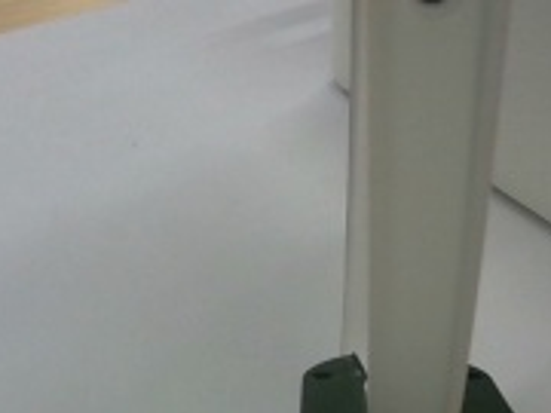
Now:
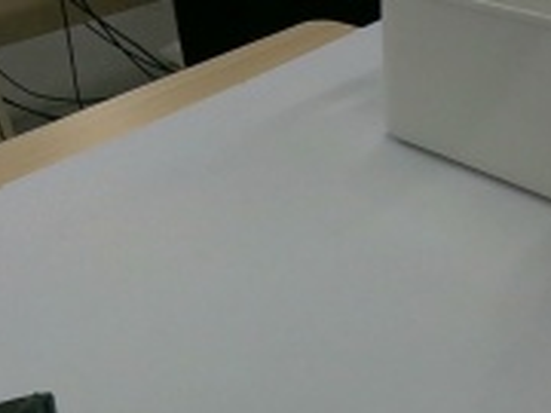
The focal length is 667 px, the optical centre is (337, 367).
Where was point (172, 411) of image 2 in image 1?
out of view
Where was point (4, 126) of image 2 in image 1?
out of view
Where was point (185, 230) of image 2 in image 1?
[46, 175]
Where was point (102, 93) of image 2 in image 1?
out of view
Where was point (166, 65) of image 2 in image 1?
out of view
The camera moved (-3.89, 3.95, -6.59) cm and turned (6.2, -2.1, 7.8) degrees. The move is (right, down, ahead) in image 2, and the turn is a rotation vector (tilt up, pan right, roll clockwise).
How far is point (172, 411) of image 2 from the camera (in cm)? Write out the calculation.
In image 1: out of view, so can't triangulate
Depth ≈ 26.6 cm
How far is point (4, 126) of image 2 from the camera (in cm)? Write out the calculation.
In image 1: out of view, so can't triangulate
Depth ≈ 161.9 cm
